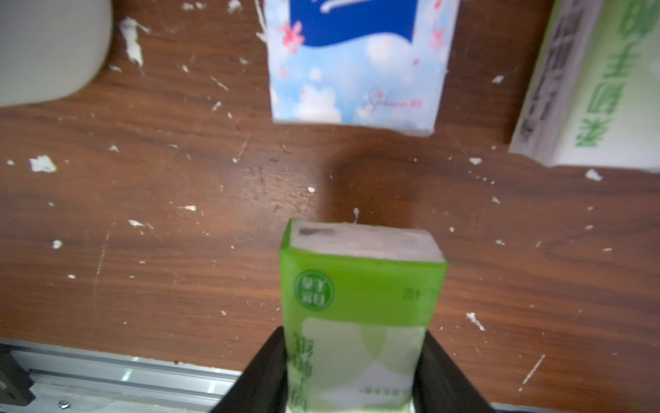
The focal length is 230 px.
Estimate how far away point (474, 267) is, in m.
0.125
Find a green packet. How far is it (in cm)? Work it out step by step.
Location: (361, 286)
Edges: (283, 315), (432, 315)
Apparent size = 432 − 283 = 149 px
Actual size ≈ 4.6 cm
Distance from the camera = focal length × actual size / apparent size = 230 × 4.6 / 149 = 7.1 cm
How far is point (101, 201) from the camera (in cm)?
12.8
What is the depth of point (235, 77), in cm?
9.8
